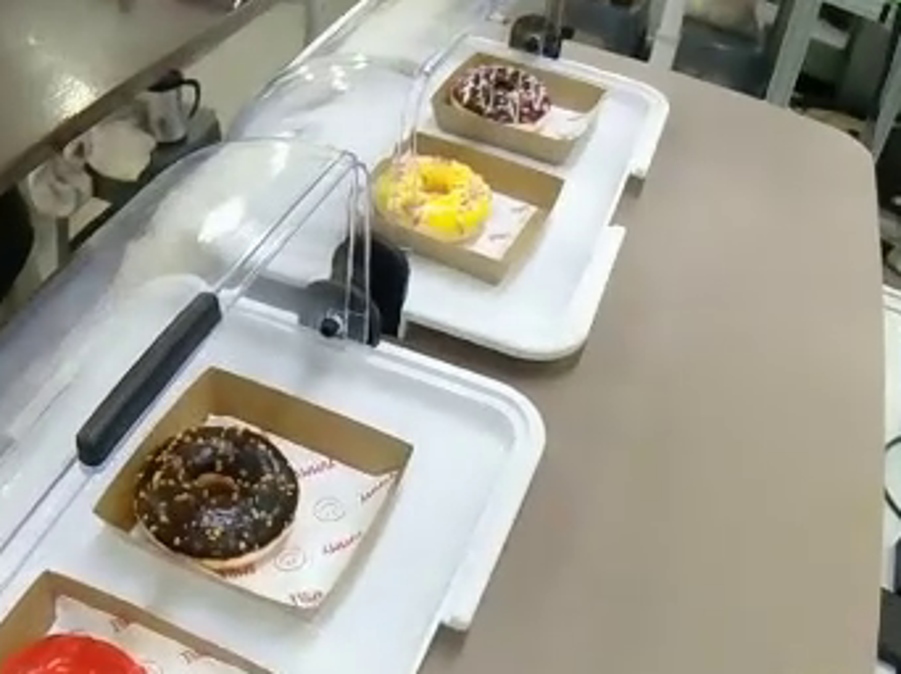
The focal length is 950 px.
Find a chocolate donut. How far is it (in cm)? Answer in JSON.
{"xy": [214, 501], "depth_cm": 51.9}
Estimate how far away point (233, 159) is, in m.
0.490
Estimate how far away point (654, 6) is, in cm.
273.4
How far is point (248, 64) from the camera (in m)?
2.601
